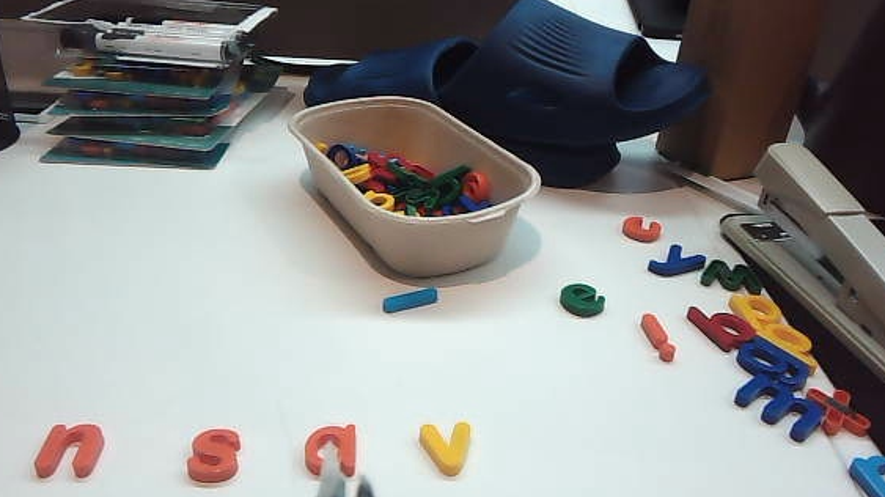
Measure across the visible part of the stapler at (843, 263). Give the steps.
Physical size ≈ 5.4 cm
Edge pixels: (805, 305), (876, 227)
Size in the image = sqrt((876 - 805)^2 + (305 - 227)^2) = 105 px
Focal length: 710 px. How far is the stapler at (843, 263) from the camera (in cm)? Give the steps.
Distance = focal length * physical size / size in the image = 710 * 5.4 / 105 = 36.5 cm
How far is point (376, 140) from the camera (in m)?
0.54
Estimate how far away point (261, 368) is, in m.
0.34
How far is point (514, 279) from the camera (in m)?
0.42
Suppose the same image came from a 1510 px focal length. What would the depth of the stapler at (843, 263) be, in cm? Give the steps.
Distance = focal length * physical size / size in the image = 1510 * 5.4 / 105 = 77.7 cm
